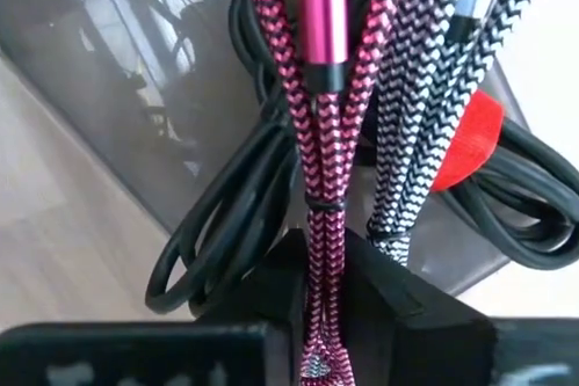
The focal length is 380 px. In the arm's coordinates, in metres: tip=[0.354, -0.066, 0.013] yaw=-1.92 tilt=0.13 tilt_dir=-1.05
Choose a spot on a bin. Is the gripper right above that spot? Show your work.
Bin: at (81, 73)
Where the gripper would land: (311, 213)
Offset right in the image ≈ -0.068 m
Offset up in the image ≈ 0.047 m
Image right, in the arm's axes = (cos(yaw), sin(yaw)) = (cos(-1.92), sin(-1.92)) = (-0.342, -0.940)
Image up, in the arm's axes = (-sin(yaw), cos(yaw)) = (0.940, -0.342)
Move = offset right × image right + offset up × image up = -0.068 × (-0.342, -0.940) + 0.047 × (0.940, -0.342) = (0.067, 0.048) m
Goal = tip + move = (0.354, -0.066) + (0.067, 0.048) = (0.421, -0.018) m
Distance to move = √(0.067² + 0.048²) = 0.082 m
Lined up (within 0.02 m)? 0.082 ≥ 0.02, so no
